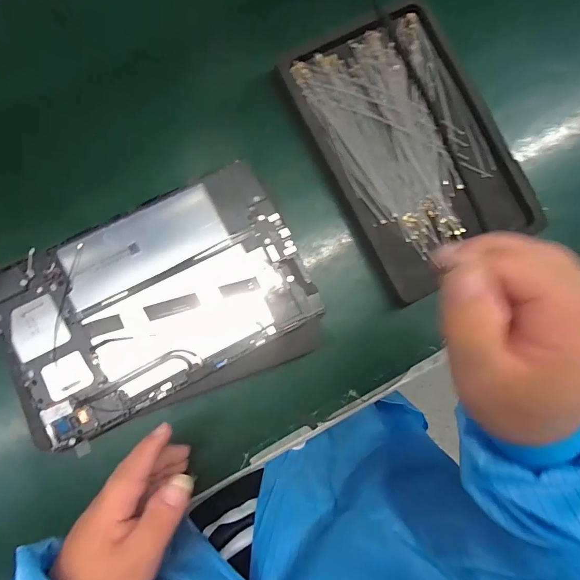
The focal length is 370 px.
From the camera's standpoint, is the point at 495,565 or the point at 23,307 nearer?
the point at 495,565

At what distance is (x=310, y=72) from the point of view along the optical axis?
34.2 cm

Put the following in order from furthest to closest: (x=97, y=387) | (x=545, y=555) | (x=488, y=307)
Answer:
(x=97, y=387), (x=545, y=555), (x=488, y=307)

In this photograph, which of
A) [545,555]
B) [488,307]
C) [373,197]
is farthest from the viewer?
[373,197]

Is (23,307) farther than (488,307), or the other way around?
(23,307)

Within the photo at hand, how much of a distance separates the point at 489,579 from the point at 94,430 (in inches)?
11.08

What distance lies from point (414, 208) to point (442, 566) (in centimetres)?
26.5

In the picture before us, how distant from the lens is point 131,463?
231 mm

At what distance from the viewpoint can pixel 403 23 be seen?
356mm

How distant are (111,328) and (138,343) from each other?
0.082 ft

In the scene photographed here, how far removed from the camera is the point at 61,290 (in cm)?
30.0

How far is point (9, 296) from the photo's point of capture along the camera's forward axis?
0.295 meters

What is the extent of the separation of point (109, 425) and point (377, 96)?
0.366 metres

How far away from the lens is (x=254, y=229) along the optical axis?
31.4 centimetres

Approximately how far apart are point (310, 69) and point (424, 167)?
0.135 metres

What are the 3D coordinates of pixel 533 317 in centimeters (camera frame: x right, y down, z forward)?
(9.6, 1.1, 14.5)

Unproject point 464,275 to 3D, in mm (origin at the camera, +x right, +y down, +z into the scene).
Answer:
(71, -6, 150)

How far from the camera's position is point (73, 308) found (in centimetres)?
30.0

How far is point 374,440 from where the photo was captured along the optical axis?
0.360 meters

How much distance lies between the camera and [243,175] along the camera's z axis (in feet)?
1.027

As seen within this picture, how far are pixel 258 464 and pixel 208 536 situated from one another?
6.6 cm

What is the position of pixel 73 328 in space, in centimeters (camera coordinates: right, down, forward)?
(-17.4, 3.1, 29.8)

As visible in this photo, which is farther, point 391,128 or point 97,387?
point 391,128
